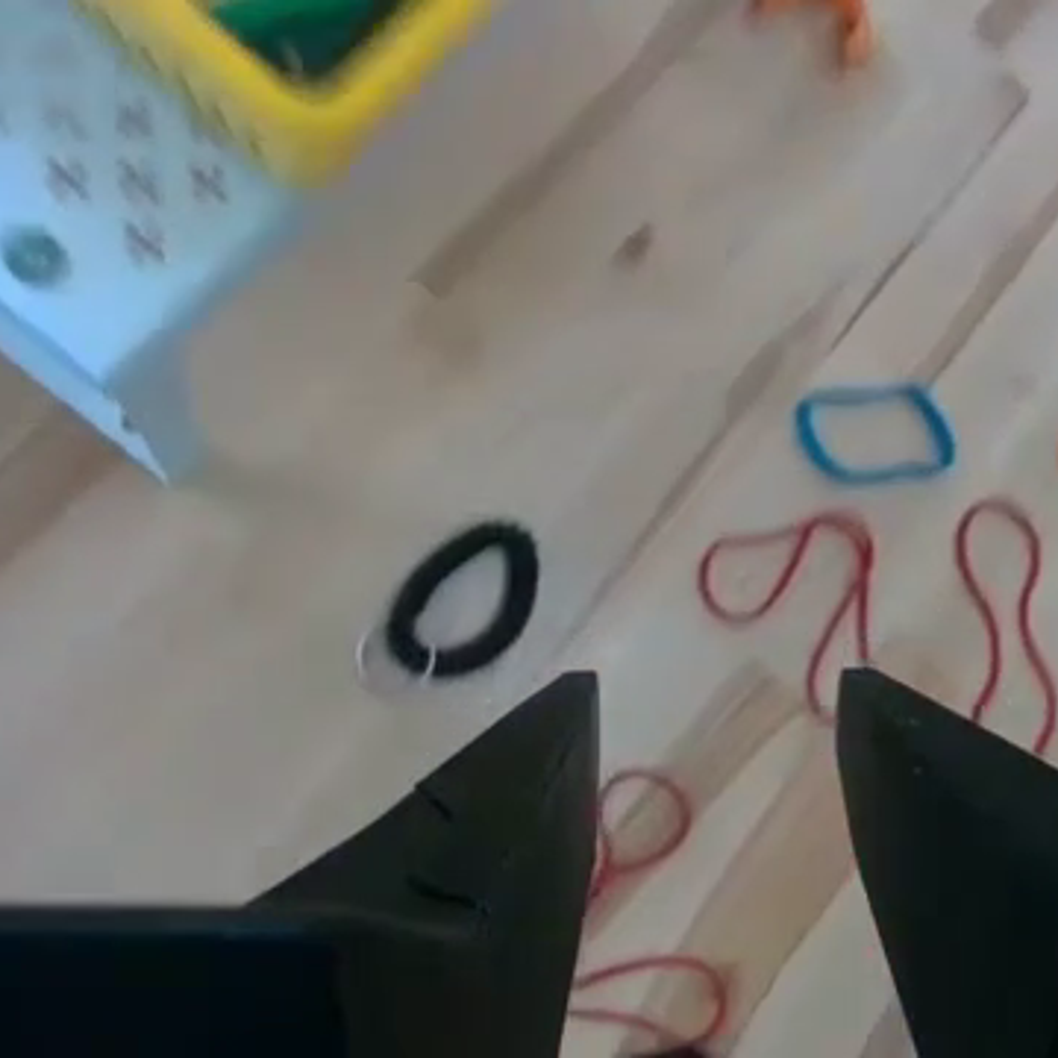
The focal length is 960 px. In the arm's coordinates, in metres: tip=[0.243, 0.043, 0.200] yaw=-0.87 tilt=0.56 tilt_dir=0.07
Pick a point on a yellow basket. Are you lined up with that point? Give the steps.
Yellow basket: pixel (295, 121)
Where the gripper would land: (445, 658)
Gap right in the picture ≈ -0.049 m
Gap up in the picture ≈ 0.074 m
Picture right, in the arm's axes = (cos(yaw), sin(yaw)) = (cos(-0.87), sin(-0.87)) = (0.645, -0.764)
Picture up, in the arm's axes = (-sin(yaw), cos(yaw)) = (0.764, 0.645)
Move = gap right × picture right + gap up × picture up = -0.049 × (0.645, -0.764) + 0.074 × (0.764, 0.645) = (0.025, 0.085) m
Goal = tip + move = (0.243, 0.043) + (0.025, 0.085) = (0.268, 0.128) m
Distance to move = √(0.025² + 0.085²) = 0.089 m
Lined up (within 0.02 m)? 0.089 ≥ 0.02, so no
